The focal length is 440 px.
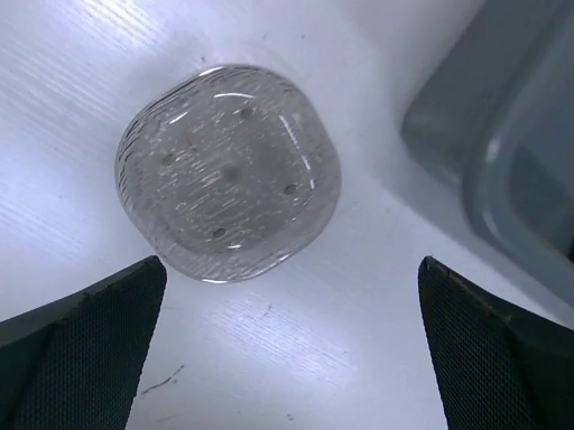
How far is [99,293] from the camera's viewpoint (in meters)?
0.11

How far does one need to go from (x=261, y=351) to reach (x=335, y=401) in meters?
0.10

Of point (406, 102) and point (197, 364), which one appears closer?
point (406, 102)

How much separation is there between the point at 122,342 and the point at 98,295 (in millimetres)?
17

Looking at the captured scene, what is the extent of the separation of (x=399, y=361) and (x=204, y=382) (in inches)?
7.17

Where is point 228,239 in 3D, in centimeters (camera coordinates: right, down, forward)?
(-4.4, 1.8, 33.3)

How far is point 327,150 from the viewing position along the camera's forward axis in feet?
1.08

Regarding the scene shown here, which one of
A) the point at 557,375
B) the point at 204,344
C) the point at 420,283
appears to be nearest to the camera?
the point at 557,375

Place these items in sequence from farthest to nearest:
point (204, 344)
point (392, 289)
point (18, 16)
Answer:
point (392, 289)
point (204, 344)
point (18, 16)

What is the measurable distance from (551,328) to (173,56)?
0.875ft

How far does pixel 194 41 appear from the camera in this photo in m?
0.28

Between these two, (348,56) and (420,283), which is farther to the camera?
(348,56)

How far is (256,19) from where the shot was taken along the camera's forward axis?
28.9 cm

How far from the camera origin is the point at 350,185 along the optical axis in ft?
1.13

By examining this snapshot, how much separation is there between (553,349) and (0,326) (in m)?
0.10

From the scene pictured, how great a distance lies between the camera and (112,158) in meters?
0.30

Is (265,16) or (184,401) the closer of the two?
(265,16)

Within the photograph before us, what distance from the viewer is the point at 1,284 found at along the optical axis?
305 millimetres

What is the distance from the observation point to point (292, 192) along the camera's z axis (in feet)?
1.09

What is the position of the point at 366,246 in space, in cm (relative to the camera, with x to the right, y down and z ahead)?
(6.6, 2.7, 36.6)

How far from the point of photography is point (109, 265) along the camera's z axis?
1.045 ft

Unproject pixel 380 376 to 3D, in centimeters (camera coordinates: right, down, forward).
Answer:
(8.9, 15.5, 41.6)

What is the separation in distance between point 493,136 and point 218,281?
227mm
